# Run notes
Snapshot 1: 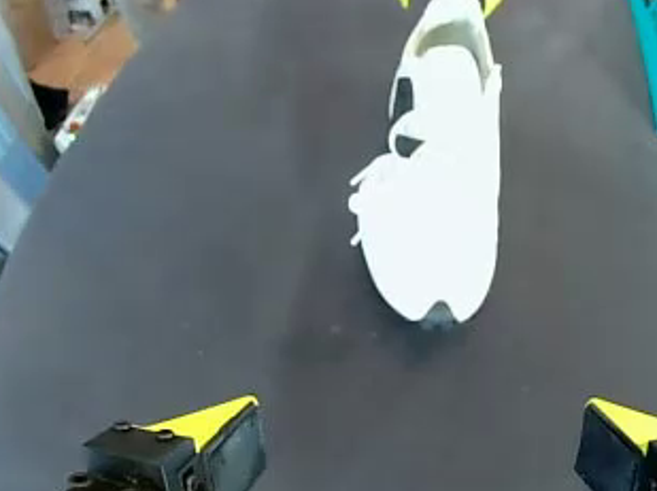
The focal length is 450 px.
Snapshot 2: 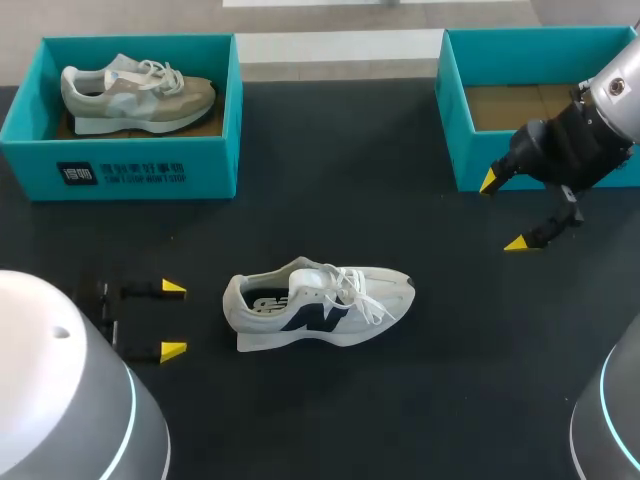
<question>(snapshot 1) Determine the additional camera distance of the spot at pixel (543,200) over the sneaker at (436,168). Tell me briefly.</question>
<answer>My estimate is 0.088m.</answer>
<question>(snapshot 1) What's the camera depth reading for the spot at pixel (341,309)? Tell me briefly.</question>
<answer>Close to 0.345m.</answer>
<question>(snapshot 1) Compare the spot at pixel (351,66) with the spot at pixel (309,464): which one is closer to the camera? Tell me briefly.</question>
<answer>Pretty sure it's the spot at pixel (309,464).</answer>
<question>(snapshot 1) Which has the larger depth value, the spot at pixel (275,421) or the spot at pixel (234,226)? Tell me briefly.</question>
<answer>The spot at pixel (234,226) lies farther out.</answer>
